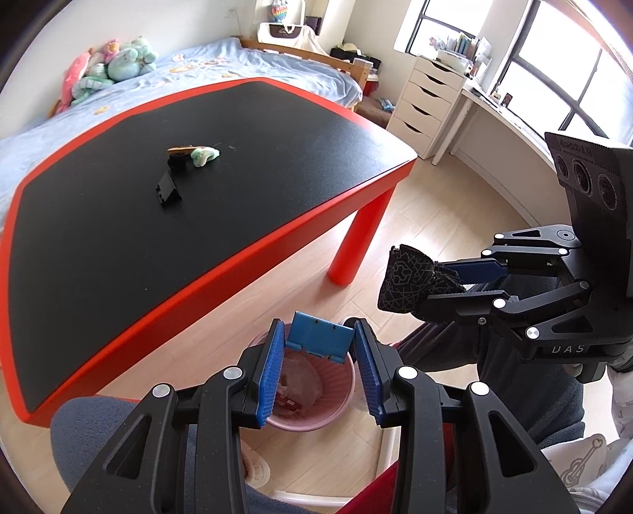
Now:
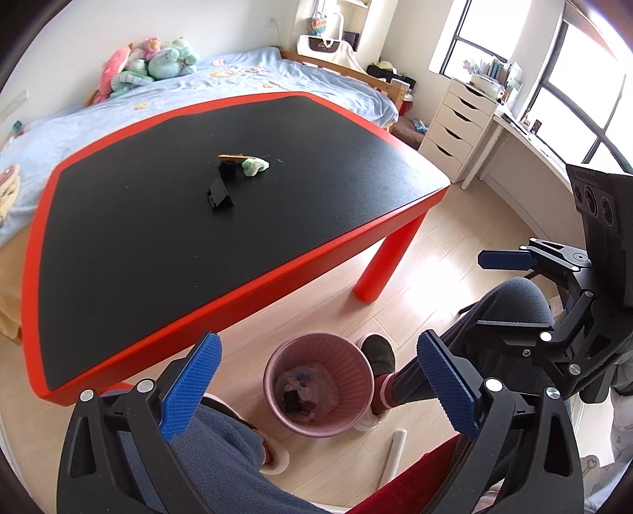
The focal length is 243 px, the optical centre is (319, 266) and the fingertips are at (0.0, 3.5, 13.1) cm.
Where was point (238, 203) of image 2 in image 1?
[187, 196]
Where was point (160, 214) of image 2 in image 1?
[111, 217]
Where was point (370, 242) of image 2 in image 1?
[332, 221]
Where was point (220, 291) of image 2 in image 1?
[175, 288]
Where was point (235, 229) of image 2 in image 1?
[187, 223]
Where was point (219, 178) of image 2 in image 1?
[167, 172]
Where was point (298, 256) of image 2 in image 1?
[254, 242]
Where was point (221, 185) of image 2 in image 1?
[169, 179]
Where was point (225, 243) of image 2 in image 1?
[175, 239]
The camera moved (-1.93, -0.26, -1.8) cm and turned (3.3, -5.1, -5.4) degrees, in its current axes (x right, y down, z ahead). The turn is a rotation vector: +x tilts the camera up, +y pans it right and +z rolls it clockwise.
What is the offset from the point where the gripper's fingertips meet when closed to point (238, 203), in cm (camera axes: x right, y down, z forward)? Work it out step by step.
Match in image 1: (187, 196)
Lens distortion: too large to triangulate
Depth by eye: about 25.9 cm
Right of the camera: about -9.2 cm
Down from the camera: about -7.2 cm
Offset = (right, down, depth) - fingertips = (-9.2, -7.2, 25.9) - (0.0, 3.5, 13.1) = (-9.2, -10.7, 12.8) cm
Between the fingers? no
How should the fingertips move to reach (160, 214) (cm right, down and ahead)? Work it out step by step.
Match in image 1: (111, 217)
Lens distortion: too large to triangulate
Depth by eye: about 22.9 cm
Right of the camera: about -18.1 cm
Down from the camera: about -6.0 cm
Offset = (right, down, depth) - fingertips = (-18.1, -6.0, 22.9) - (0.0, 3.5, 13.1) = (-18.1, -9.5, 9.8) cm
Between the fingers? no
